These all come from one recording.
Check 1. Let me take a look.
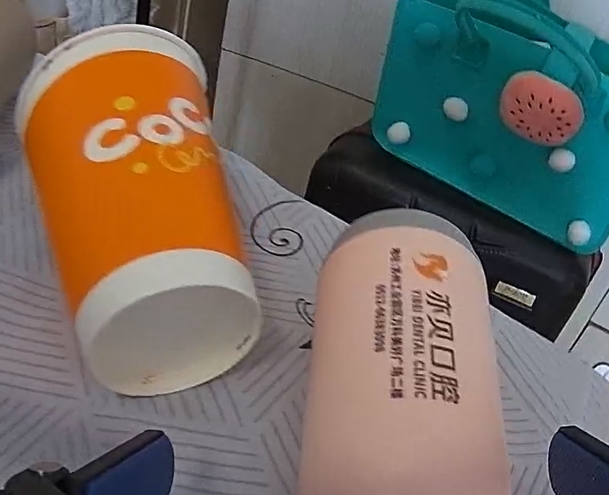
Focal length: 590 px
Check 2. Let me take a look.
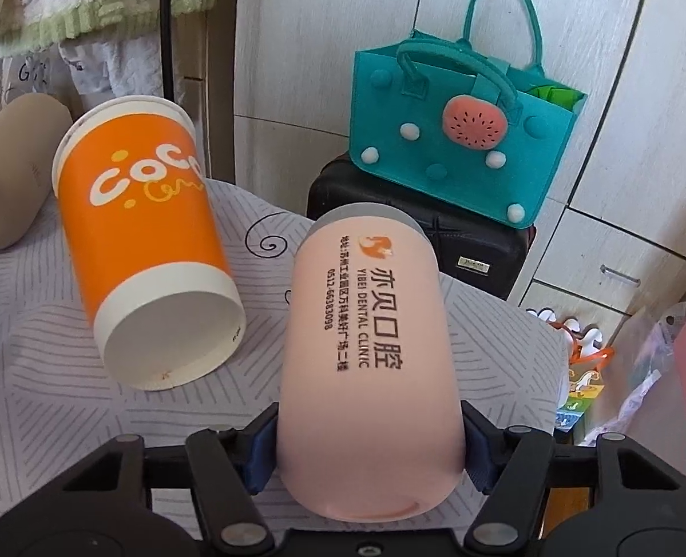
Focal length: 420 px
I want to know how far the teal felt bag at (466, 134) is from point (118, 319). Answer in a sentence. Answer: They're about 46.7 centimeters apart.
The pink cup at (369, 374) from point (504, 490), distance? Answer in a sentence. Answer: I'd say 4.8 centimeters.
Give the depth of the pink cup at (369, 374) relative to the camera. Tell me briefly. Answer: Estimated at 10.5 centimeters.
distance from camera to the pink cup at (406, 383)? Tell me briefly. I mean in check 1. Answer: Estimated at 15.0 centimeters.
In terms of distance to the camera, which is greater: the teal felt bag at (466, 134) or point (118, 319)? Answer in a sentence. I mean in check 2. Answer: That's the teal felt bag at (466, 134).
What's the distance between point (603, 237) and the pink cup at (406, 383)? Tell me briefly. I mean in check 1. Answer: Somewhere around 52.0 centimeters.
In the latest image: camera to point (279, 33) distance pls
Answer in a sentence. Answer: That's 70.9 centimeters.
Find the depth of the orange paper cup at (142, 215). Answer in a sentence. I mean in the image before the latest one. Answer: The depth is 17.8 centimeters.
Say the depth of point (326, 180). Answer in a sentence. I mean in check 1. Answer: The camera is 70.5 centimeters from point (326, 180).
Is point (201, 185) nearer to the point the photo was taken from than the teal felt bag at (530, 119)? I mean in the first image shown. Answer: Yes
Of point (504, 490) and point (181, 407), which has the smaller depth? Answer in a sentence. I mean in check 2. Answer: Point (504, 490) is nearer the lens.
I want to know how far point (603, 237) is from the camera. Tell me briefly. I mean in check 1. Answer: 57.8 centimeters, roughly.
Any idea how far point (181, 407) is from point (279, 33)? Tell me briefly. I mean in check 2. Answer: 75.9 centimeters or so.
